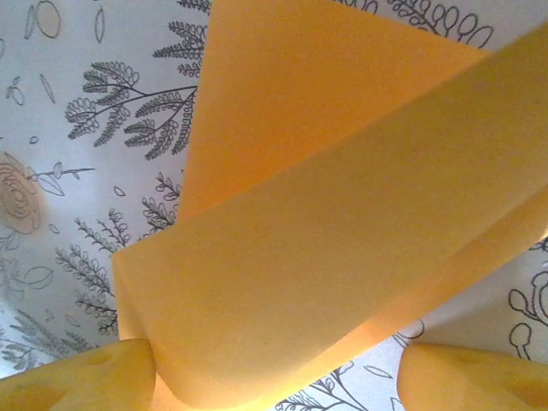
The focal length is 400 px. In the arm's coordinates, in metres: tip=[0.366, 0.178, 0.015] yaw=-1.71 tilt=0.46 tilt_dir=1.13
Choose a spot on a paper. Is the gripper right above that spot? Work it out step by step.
Paper: at (341, 237)
Where the gripper would land: (288, 355)
Gap right in the image ≈ 0.013 m
Gap up in the image ≈ 0.033 m
Image right, in the arm's axes = (cos(yaw), sin(yaw)) = (cos(-1.71), sin(-1.71)) = (-0.139, -0.990)
Image up, in the arm's axes = (-sin(yaw), cos(yaw)) = (0.990, -0.139)
Move = gap right × image right + gap up × image up = 0.013 × (-0.139, -0.990) + 0.033 × (0.990, -0.139) = (0.031, -0.017) m
New position = tip + move = (0.366, 0.178) + (0.031, -0.017) = (0.397, 0.161) m
Length of the move = √(0.031² + (-0.017)²) = 0.035 m
Lined up (within 0.02 m)? 0.035 ≥ 0.02, so no
